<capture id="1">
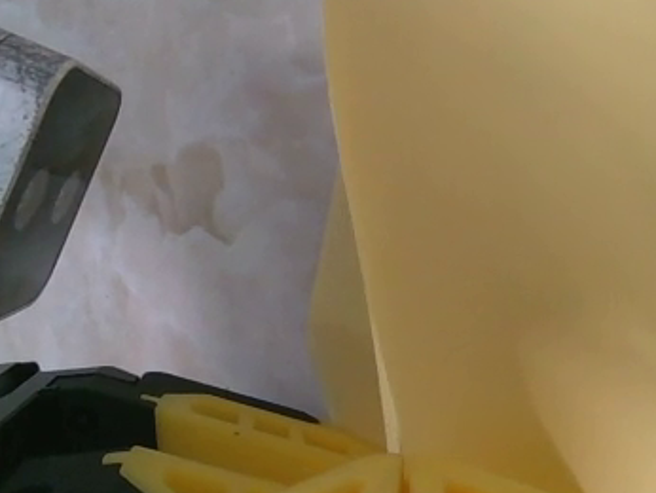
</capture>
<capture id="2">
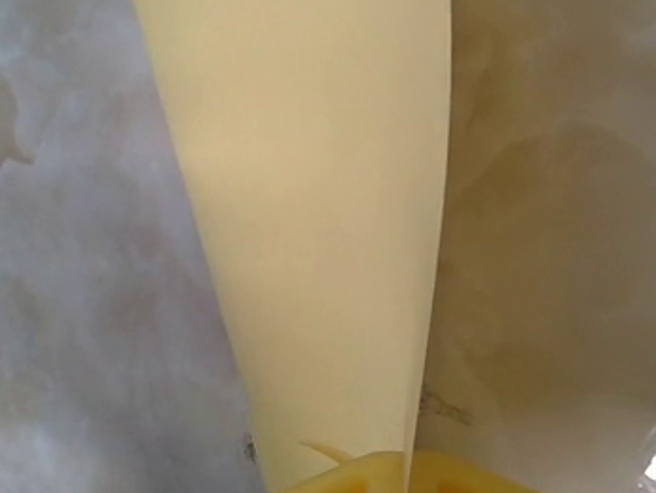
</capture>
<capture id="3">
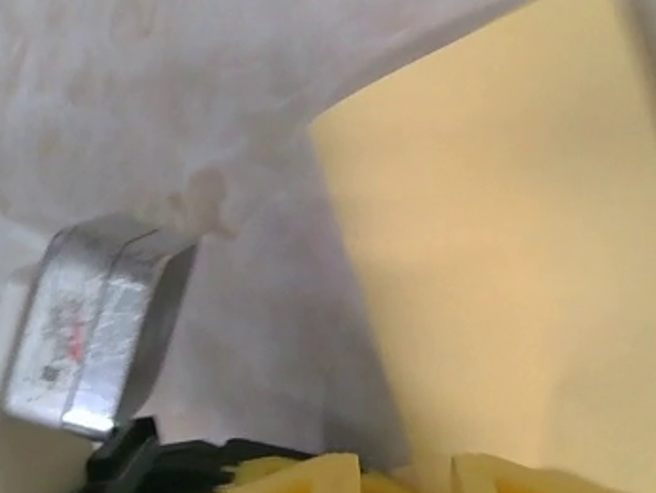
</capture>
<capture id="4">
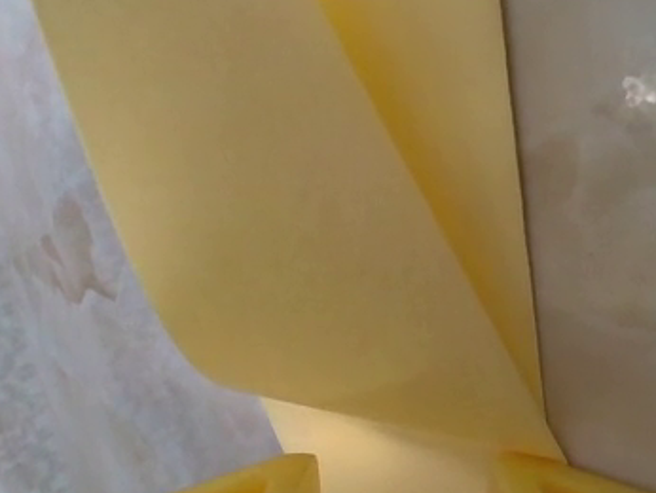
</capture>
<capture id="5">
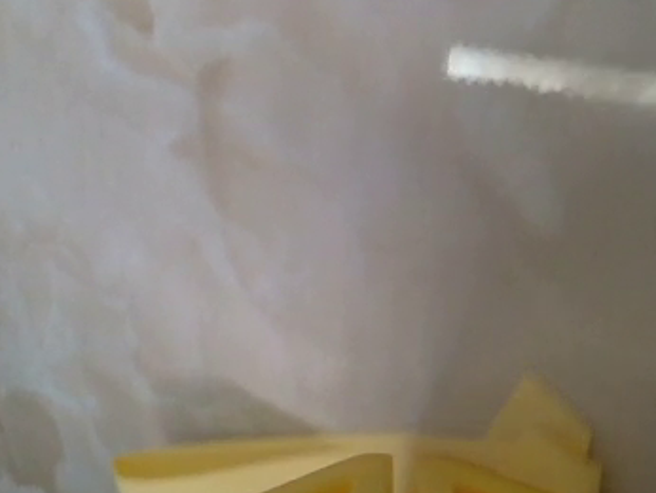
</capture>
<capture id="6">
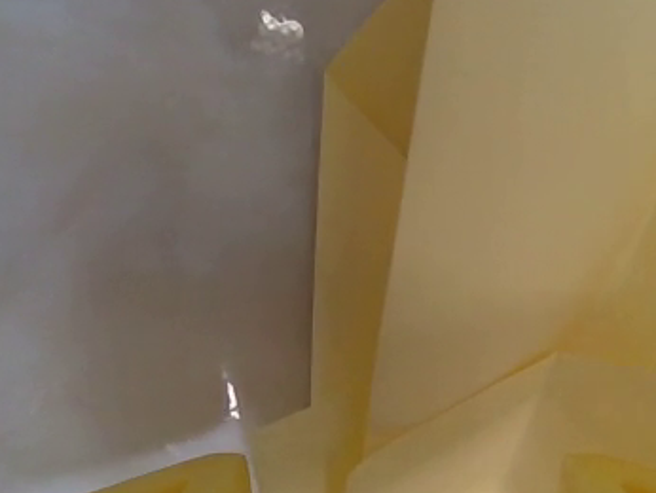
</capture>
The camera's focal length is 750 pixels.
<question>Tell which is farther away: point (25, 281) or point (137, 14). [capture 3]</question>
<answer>point (137, 14)</answer>
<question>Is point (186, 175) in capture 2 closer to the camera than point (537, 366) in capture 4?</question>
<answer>No.</answer>
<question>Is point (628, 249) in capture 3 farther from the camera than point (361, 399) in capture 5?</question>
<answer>Yes.</answer>
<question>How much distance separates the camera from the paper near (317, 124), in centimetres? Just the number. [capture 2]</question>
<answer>13.1</answer>
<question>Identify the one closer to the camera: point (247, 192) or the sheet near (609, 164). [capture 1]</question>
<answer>sheet near (609, 164)</answer>
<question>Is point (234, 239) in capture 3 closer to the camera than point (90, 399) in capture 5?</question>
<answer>No.</answer>
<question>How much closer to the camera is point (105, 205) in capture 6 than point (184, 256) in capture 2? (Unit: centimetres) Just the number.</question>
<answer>7.8</answer>
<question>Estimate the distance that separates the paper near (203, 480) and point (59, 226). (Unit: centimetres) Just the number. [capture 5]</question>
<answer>5.5</answer>
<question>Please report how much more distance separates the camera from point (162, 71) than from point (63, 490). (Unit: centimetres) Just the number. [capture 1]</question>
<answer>11.1</answer>
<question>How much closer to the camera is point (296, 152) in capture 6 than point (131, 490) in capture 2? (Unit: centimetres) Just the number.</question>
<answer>11.4</answer>
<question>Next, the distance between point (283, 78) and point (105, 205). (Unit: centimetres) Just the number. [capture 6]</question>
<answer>2.6</answer>
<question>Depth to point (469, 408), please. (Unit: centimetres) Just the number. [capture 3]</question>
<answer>18.9</answer>
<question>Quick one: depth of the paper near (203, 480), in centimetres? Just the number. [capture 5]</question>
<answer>12.2</answer>
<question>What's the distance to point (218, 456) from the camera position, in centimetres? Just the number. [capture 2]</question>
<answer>17.7</answer>
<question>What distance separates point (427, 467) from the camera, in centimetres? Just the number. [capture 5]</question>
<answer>8.6</answer>
